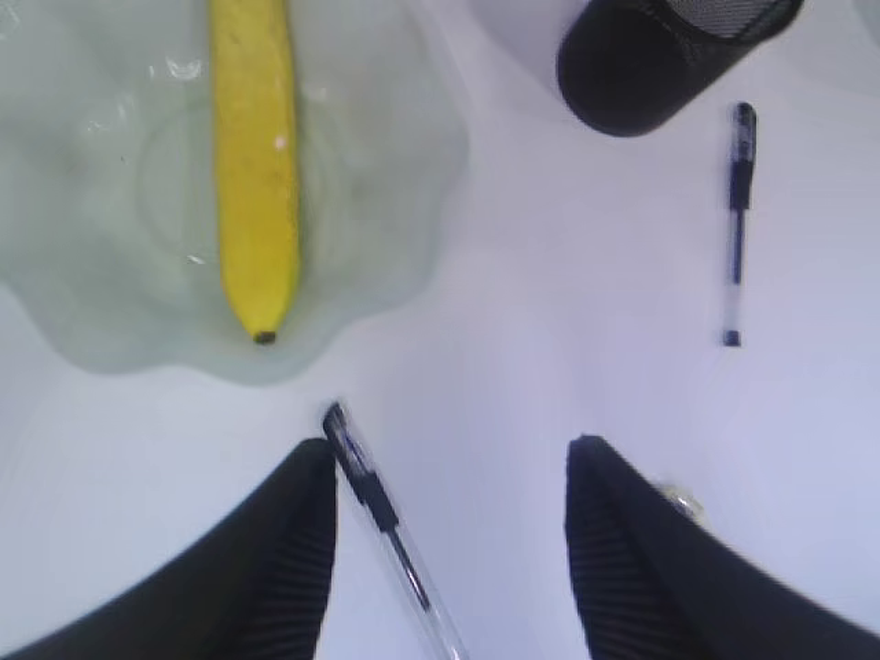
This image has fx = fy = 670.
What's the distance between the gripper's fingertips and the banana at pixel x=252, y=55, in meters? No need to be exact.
0.26 m
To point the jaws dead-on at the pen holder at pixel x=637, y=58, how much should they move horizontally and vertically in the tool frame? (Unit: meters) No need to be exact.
right by 0.09 m and up by 0.07 m
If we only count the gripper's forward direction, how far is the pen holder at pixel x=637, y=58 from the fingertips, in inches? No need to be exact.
10 in
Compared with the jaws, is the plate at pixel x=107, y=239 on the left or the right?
left
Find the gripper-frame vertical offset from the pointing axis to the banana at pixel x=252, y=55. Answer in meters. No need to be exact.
up by 0.07 m
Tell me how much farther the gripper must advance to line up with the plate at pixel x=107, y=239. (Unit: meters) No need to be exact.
0.22 m
